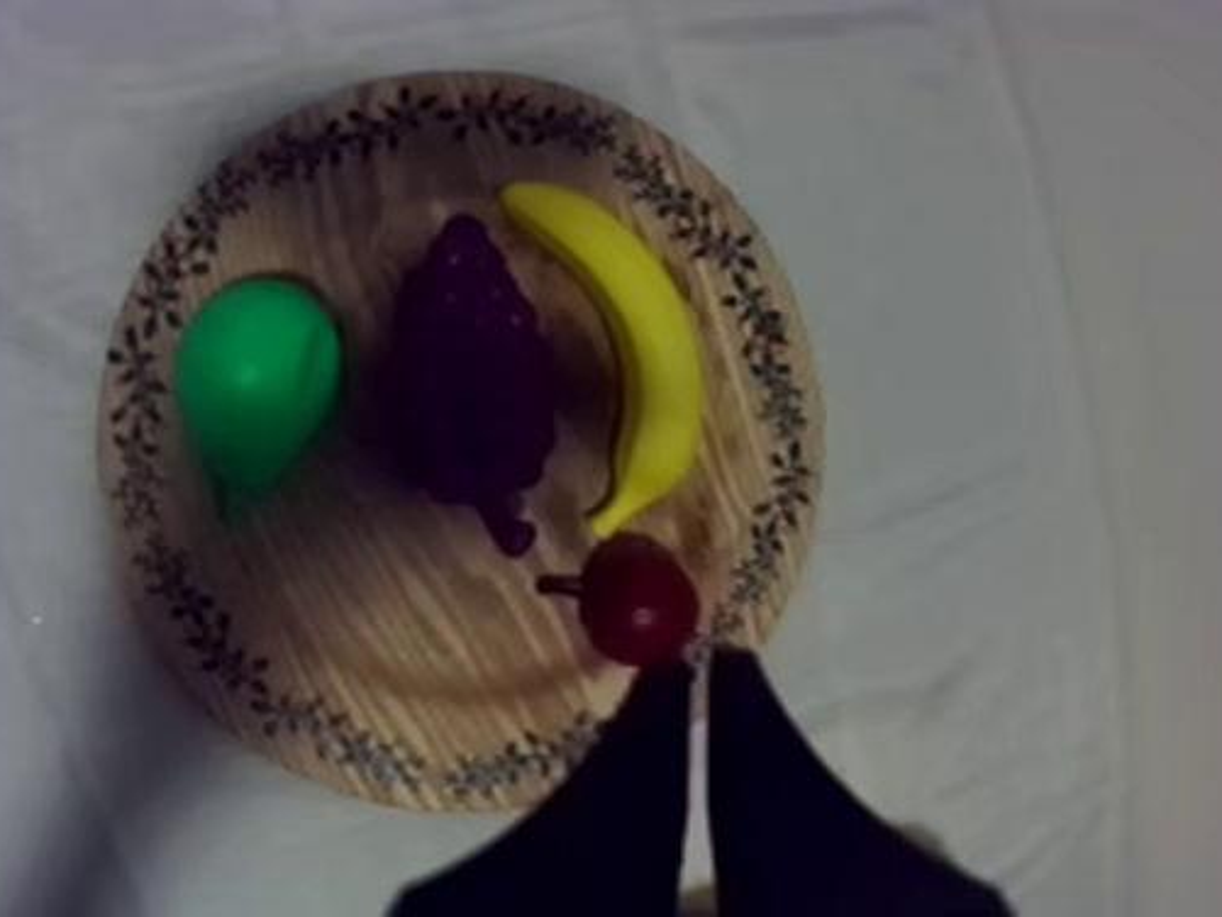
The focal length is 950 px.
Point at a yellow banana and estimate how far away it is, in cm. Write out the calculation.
Pixel: (593, 242)
Opposite edges: (577, 193), (661, 497)
Span in the image = √((661 − 577)² + (497 − 193)²) = 315 px
Physical span ≈ 12.5 cm
Distance from the camera = focal length × physical span ÷ span in the image = 950 × 12.5 ÷ 315 = 37.7 cm
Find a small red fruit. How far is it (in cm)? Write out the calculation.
Pixel: (632, 586)
Opposite edges: (590, 557), (681, 648)
Span in the image = √((681 − 590)² + (648 − 557)²) = 129 px
Physical span ≈ 5.2 cm
Distance from the camera = focal length × physical span ÷ span in the image = 950 × 5.2 ÷ 129 = 38.3 cm
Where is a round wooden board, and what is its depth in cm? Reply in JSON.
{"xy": [359, 637], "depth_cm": 34.7}
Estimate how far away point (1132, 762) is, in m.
0.522
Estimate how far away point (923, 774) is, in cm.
46.0
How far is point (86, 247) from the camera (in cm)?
30.0
